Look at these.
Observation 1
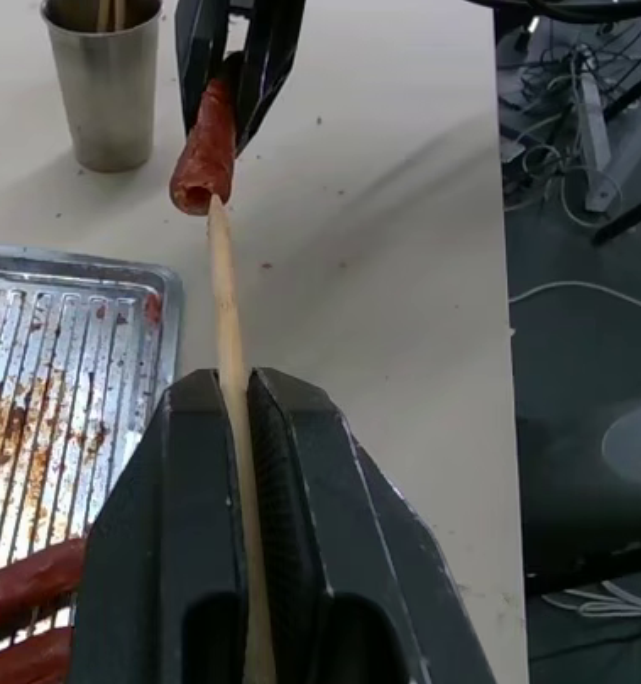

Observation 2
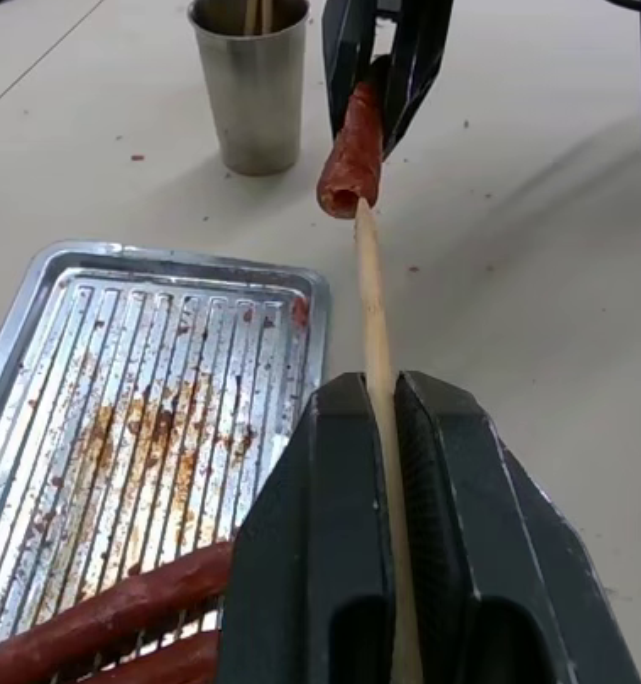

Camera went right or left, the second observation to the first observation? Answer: Right
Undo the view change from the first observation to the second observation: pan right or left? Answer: Right
